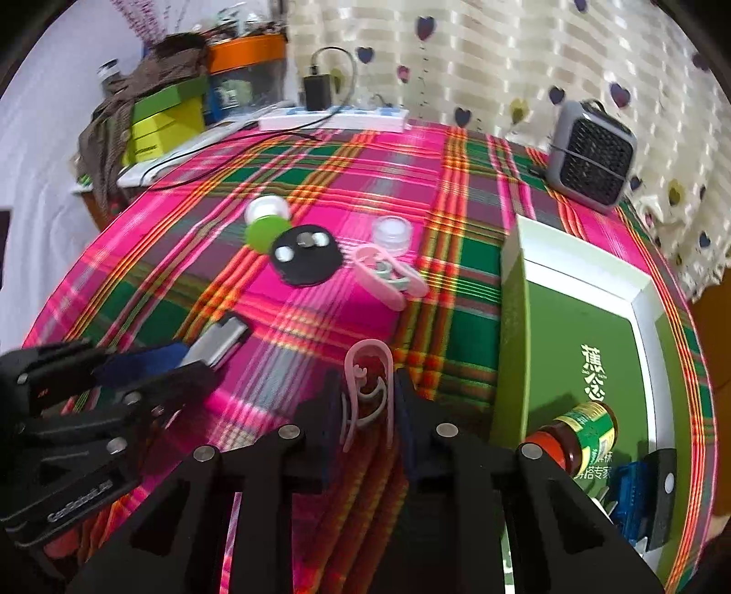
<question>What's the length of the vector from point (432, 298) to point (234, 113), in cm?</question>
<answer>71.3cm</answer>
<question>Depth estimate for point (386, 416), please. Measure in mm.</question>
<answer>123mm</answer>
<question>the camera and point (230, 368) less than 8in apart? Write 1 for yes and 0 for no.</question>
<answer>1</answer>
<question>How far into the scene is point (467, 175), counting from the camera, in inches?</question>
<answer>11.0in</answer>
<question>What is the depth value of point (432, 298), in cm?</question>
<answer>17.0cm</answer>
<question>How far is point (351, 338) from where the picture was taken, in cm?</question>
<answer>15.3cm</answer>
